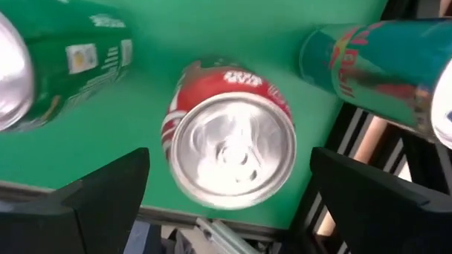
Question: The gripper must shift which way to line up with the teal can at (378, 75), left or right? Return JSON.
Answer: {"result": "right"}

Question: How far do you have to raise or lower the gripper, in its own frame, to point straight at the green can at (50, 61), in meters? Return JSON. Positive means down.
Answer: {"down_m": -0.044}

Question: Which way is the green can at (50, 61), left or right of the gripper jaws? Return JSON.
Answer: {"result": "left"}

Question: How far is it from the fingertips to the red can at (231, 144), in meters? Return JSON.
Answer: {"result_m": 0.011}

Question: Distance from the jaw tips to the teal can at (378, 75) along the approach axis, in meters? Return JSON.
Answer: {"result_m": 0.016}

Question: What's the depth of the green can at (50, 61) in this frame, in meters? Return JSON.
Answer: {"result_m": 0.093}

